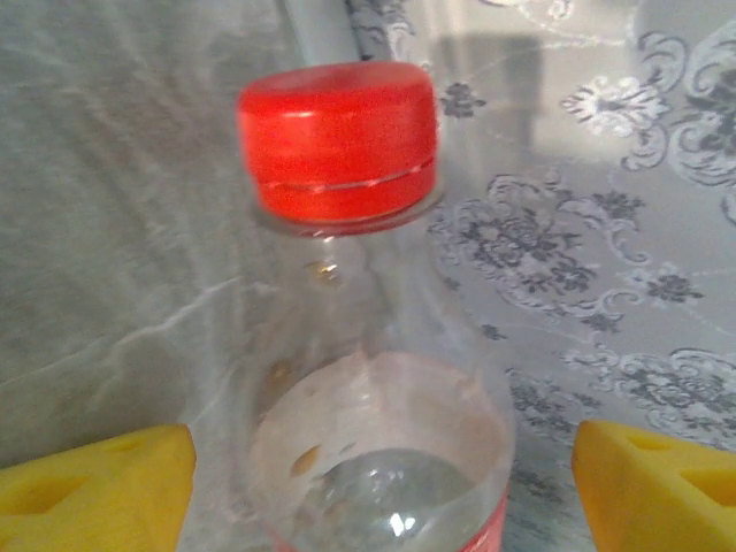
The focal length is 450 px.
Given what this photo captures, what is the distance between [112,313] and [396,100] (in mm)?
62

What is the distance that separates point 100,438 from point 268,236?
0.053m

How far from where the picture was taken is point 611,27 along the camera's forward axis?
3.82 inches

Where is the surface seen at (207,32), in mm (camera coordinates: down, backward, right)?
(-44, -81, -30)

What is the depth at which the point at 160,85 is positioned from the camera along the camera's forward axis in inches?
3.05

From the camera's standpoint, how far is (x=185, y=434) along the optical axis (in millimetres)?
90

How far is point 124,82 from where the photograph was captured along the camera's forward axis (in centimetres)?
7.3

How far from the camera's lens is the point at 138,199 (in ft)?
0.261

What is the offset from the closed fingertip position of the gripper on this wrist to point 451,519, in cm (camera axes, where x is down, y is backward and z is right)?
(1.0, 0.9, 1.3)

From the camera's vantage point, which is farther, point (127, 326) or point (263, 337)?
point (263, 337)

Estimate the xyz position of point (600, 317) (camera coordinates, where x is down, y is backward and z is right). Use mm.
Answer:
(15, -163, 82)

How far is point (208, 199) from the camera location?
9.1 centimetres

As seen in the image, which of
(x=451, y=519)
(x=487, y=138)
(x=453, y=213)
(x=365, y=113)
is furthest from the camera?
(x=453, y=213)

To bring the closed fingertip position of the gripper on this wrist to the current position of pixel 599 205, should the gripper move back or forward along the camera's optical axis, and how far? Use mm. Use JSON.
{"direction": "forward", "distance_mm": 37}

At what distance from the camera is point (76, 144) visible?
0.228 feet

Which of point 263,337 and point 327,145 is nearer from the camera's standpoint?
point 327,145

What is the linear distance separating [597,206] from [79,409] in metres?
0.136

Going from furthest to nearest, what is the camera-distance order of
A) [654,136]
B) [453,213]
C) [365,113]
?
[453,213] > [654,136] > [365,113]

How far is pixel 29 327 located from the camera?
0.071 m

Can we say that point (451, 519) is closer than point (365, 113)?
No

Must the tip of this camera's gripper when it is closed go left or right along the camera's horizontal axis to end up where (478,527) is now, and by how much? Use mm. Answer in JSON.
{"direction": "right", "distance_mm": 19}

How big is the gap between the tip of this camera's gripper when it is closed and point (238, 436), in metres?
0.043

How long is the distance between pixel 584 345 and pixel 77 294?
0.563 ft

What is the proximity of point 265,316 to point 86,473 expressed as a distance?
0.166 feet

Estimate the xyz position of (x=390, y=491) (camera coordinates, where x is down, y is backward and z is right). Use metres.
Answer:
(0.039, -0.082, 0.003)

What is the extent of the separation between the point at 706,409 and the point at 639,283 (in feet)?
0.219

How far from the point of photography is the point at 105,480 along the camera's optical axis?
68 millimetres
